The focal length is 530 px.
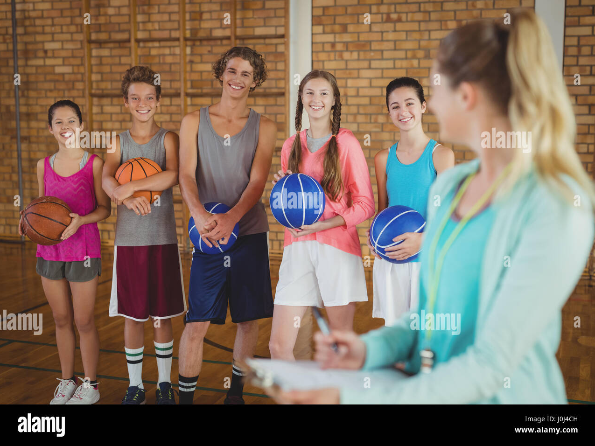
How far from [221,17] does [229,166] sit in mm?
4547

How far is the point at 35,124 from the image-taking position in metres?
7.23

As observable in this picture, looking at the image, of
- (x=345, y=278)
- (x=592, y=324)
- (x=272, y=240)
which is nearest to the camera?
(x=345, y=278)

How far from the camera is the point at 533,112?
75 cm

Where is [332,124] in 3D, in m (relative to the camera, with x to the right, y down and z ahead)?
(0.16, -0.45, 2.47)

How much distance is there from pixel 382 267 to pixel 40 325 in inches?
110

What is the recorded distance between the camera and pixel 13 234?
7455mm

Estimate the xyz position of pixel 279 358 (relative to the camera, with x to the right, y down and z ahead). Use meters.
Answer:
(-0.08, 0.59, 2.33)

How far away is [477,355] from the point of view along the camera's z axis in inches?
29.7

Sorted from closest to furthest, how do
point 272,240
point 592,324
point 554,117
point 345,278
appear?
point 554,117 → point 345,278 → point 592,324 → point 272,240

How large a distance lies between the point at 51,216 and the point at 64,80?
5405mm

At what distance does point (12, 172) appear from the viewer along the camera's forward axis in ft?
24.3

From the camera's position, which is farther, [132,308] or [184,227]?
[184,227]

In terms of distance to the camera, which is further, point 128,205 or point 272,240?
point 272,240

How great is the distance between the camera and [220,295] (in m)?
2.50

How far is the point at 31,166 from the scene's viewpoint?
731cm

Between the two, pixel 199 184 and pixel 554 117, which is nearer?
pixel 554 117

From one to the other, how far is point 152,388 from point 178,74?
4.82m

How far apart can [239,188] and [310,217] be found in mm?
469

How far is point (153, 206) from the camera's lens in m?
2.59

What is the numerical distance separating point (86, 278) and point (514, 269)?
2251mm

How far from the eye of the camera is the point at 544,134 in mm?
748

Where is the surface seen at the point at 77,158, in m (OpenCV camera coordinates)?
(-1.10, -0.32, 2.66)
